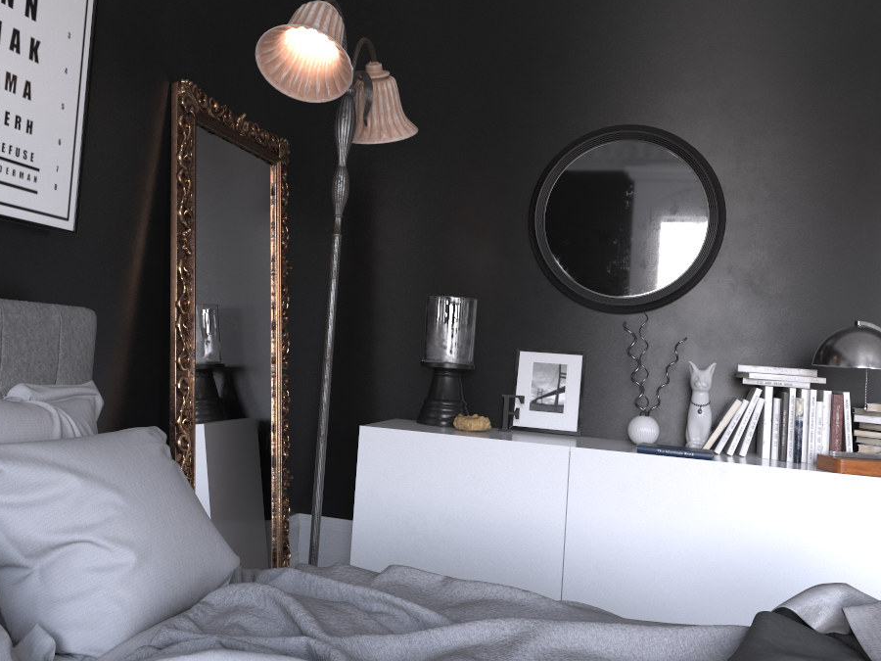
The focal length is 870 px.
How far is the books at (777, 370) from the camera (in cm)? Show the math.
Opposite edges: (737, 368), (817, 373)
Real size ≈ 35.1 cm
Apparent size = √((817 − 737)² + (373 − 368)²) = 80 px
Depth = focal length × real size ÷ apparent size = 870 × 35.1 ÷ 80 = 381.7 cm
